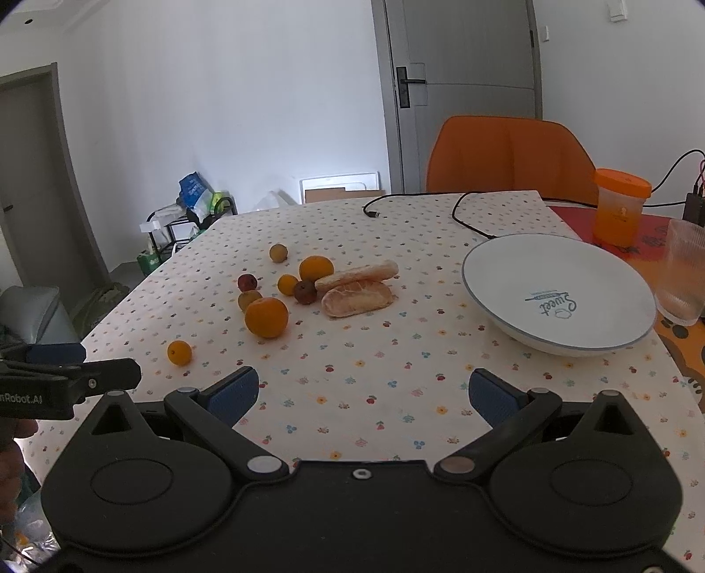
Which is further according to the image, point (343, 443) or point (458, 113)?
point (458, 113)

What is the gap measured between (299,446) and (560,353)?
7.84 inches

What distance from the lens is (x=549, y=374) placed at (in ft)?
0.734

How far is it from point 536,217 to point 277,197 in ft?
4.930

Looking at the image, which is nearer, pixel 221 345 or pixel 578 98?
pixel 221 345

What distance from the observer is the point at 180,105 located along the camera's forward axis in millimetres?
1589

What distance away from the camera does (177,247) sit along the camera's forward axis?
179.2cm

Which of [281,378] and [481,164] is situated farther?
[481,164]

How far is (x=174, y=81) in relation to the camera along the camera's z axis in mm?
1497

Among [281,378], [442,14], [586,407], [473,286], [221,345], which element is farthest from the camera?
[442,14]

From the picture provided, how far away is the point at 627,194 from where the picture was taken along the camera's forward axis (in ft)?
1.118

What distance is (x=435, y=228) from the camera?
18.84 inches

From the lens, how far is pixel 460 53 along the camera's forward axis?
4.288ft

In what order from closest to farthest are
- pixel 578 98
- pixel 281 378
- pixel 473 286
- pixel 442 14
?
pixel 281 378, pixel 473 286, pixel 578 98, pixel 442 14

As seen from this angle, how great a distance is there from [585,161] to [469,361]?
0.721m

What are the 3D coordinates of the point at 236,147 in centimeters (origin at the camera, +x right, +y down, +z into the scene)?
(-74.9, -85.7, 172.9)

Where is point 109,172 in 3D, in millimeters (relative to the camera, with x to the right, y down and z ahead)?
(-1928, -913, 1838)

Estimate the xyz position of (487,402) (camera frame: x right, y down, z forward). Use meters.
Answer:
(0.045, 0.040, 0.108)

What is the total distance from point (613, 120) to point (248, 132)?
71.57 inches

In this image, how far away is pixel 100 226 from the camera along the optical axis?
2.099 m

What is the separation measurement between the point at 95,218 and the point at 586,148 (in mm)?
3358

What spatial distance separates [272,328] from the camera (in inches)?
11.49

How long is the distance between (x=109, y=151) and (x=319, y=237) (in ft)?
7.901
